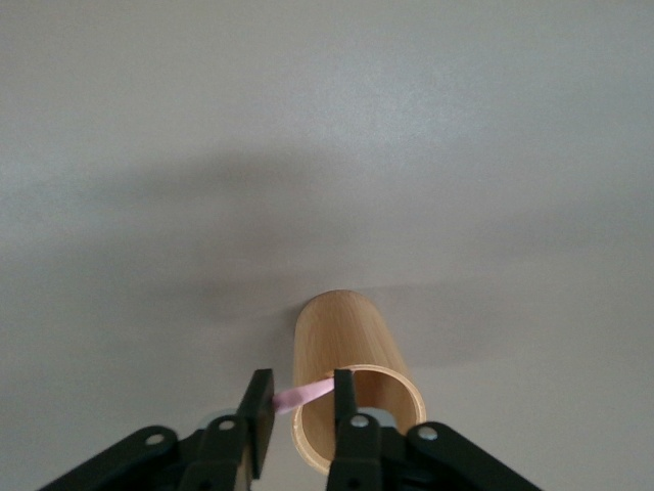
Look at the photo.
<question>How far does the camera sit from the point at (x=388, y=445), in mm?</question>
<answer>112</answer>
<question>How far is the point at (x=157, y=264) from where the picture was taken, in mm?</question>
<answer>338</answer>
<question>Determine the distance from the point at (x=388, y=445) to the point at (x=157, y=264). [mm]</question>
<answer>282</answer>
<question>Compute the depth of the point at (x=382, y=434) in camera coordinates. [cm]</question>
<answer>11.7</answer>
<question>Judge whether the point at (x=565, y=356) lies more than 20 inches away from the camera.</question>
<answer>no</answer>
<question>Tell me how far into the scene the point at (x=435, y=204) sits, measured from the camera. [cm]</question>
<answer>33.8</answer>
